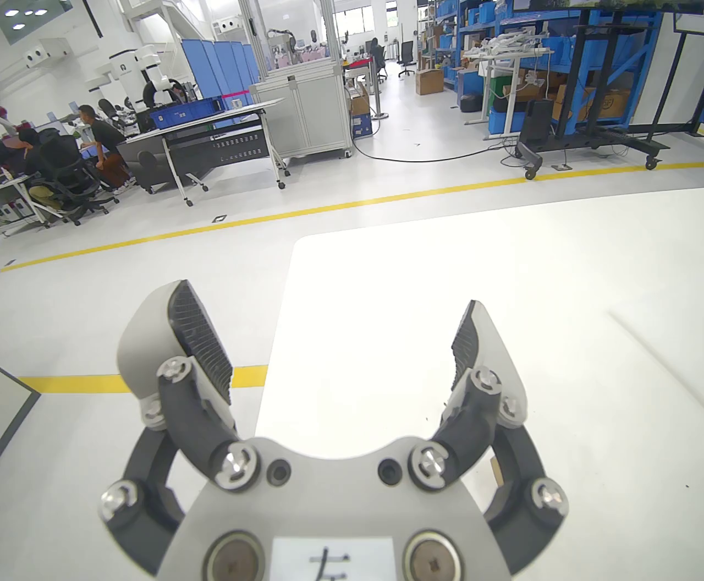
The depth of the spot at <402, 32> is 19.5 feet.
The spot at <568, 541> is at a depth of 0.6 feet.
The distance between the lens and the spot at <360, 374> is 1.0 feet.
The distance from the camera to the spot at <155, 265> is 6.8 feet.
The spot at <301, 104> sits 9.0 feet from the camera.
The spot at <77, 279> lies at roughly 7.2 feet from the camera.
